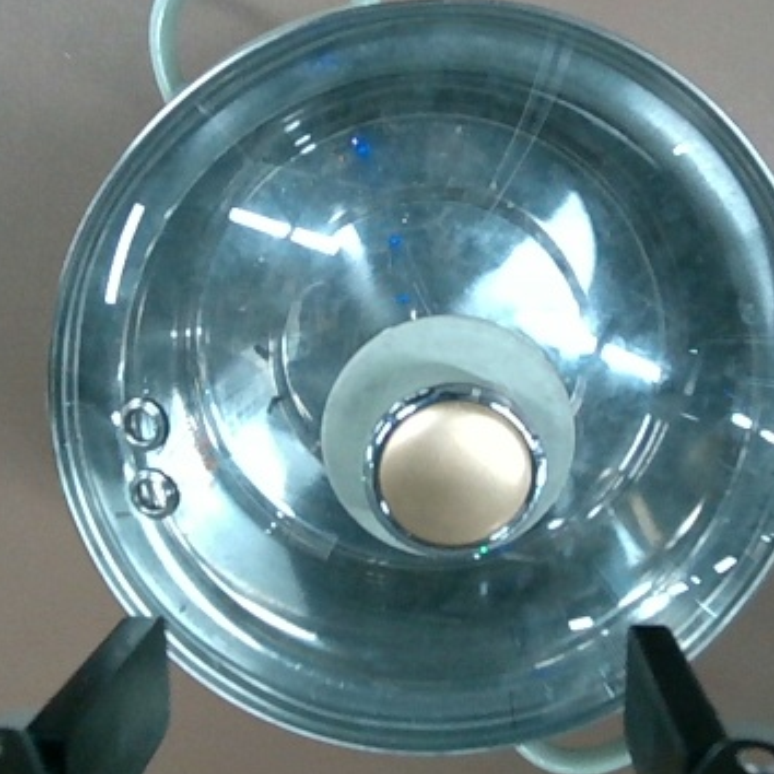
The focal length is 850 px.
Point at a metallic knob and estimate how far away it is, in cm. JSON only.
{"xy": [455, 466], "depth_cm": 19.7}
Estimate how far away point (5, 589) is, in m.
0.40
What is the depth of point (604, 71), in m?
0.25
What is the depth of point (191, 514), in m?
0.27
